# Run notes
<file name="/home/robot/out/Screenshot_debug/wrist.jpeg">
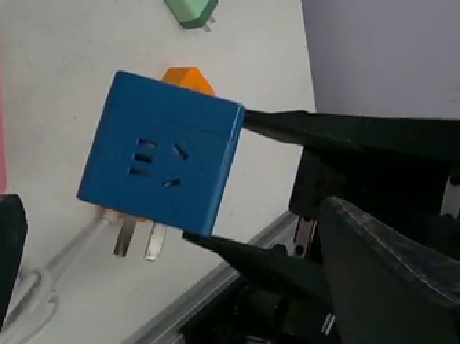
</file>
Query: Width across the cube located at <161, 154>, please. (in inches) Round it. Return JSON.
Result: {"result_in": 2}
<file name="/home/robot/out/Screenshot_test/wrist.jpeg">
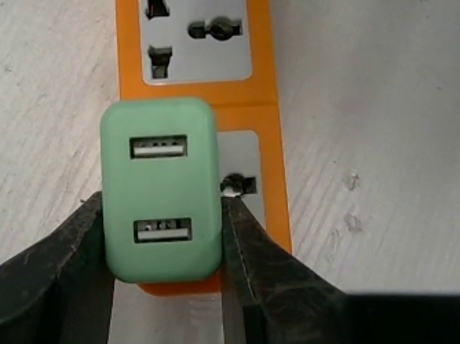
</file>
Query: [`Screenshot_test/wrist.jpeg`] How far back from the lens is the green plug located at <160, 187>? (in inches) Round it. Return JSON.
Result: {"result_in": 5}
